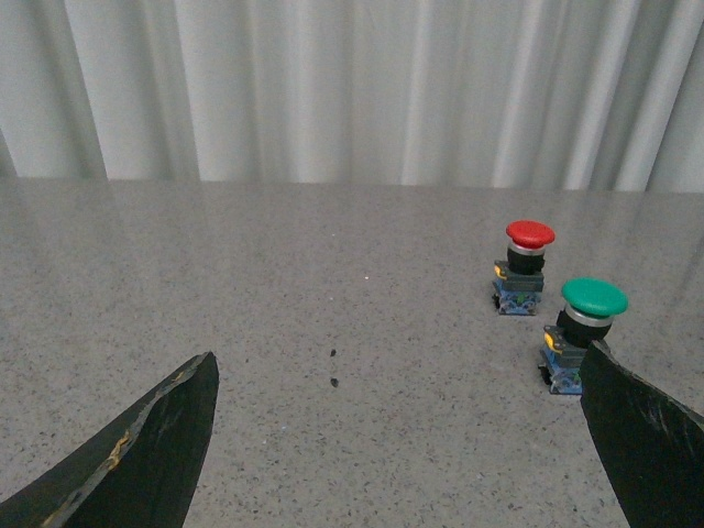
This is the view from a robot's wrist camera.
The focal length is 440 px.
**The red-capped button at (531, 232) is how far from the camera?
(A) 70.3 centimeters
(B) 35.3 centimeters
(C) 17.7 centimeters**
(B)

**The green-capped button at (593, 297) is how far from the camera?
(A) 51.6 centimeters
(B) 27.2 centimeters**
(B)

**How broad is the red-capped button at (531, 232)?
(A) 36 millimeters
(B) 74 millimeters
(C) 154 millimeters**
(A)

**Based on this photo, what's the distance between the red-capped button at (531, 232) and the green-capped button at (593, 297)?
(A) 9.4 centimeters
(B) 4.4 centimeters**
(A)

